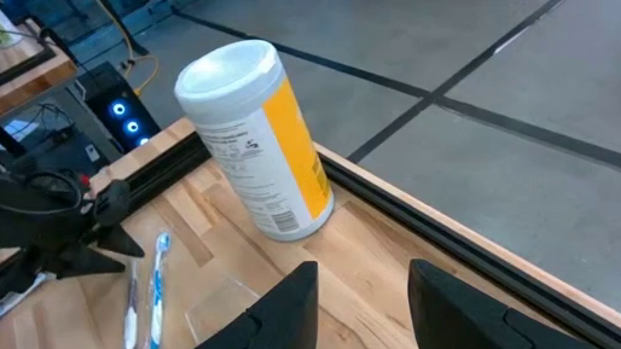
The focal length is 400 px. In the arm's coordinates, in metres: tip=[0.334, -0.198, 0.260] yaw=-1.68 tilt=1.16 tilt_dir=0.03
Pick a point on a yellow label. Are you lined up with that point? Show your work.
Yellow label: pixel (282, 109)
Going straight down, the gripper lands: below the image
Offset right in the image ≈ -0.088 m
Offset up in the image ≈ 0.274 m
Image right, in the arm's axes = (cos(yaw), sin(yaw)) = (cos(-1.68), sin(-1.68)) = (-0.109, -0.994)
Image up, in the arm's axes = (-sin(yaw), cos(yaw)) = (0.994, -0.109)
Move = offset right × image right + offset up × image up = -0.088 × (-0.109, -0.994) + 0.274 × (0.994, -0.109) = (0.282, 0.058) m
Goal = tip + move = (0.334, -0.198) + (0.282, 0.058) = (0.616, -0.140) m
Length of the move = √(0.282² + 0.058²) = 0.288 m
Lined up (within 0.02 m)? 0.288 ≥ 0.02, so no
